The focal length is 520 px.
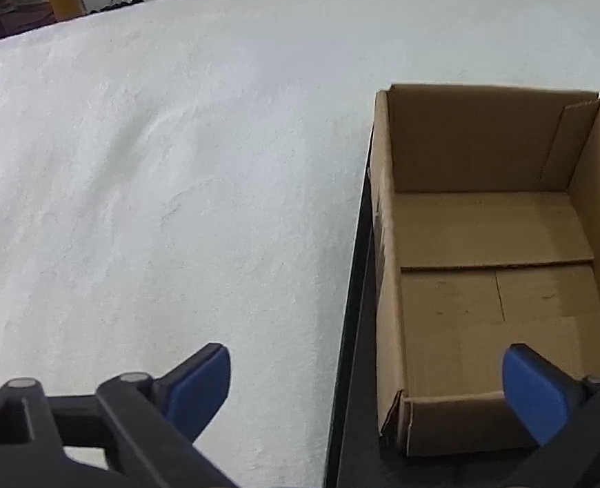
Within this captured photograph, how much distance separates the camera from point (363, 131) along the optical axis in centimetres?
44.6

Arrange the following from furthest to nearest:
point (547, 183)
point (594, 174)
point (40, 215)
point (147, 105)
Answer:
point (147, 105), point (40, 215), point (547, 183), point (594, 174)

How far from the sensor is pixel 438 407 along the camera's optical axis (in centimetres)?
18.9

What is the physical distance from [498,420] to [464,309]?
11.5 cm

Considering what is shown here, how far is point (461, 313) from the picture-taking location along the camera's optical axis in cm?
30.6

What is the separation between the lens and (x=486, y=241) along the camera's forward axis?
0.334 m

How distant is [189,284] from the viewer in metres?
0.372

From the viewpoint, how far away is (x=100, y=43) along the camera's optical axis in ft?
2.049

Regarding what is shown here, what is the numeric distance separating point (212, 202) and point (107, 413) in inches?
13.45

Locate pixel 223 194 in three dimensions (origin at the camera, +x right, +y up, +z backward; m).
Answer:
(-0.064, 0.041, -0.424)

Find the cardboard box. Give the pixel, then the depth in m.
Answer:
(520, 251), 0.324 m

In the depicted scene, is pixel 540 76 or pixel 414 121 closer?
pixel 414 121

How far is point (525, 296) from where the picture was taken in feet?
1.005

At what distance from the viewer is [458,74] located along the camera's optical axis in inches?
18.90

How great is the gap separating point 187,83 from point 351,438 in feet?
1.353

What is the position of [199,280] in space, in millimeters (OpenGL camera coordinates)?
(-74, -27, -373)

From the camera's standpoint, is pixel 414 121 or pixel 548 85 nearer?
pixel 414 121

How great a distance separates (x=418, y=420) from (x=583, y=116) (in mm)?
229
